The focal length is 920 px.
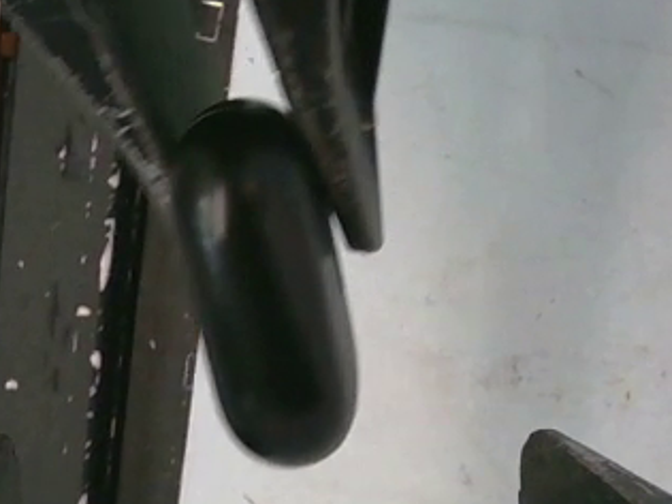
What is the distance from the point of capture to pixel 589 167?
1.000ft

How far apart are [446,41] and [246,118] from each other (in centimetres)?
16.5

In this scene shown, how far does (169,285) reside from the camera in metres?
0.324

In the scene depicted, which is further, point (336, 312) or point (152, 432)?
point (152, 432)

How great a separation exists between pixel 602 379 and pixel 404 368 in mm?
65

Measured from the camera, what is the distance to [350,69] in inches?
6.50

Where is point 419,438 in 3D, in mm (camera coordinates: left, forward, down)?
(-28, 313, 64)

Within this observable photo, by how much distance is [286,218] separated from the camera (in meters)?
0.153

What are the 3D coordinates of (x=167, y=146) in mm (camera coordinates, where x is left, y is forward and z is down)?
(29, 159, -18)

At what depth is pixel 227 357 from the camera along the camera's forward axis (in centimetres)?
15.8

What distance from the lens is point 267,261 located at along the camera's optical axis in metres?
0.152

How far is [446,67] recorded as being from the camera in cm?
30.7

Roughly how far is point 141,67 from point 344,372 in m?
0.062

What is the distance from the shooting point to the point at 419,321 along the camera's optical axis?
1.021 ft

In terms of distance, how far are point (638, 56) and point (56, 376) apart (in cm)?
22.2

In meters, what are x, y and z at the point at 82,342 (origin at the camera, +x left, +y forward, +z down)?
(0.090, 0.319, 0.032)

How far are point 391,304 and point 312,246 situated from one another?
15.9cm

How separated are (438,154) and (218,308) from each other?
0.548ft

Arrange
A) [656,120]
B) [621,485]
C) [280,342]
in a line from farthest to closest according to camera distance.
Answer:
[656,120] > [280,342] > [621,485]

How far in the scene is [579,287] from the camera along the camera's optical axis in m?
0.307

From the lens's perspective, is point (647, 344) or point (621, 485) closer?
point (621, 485)

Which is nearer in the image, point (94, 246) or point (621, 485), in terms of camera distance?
point (621, 485)

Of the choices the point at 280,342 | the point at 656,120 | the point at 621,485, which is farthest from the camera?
the point at 656,120
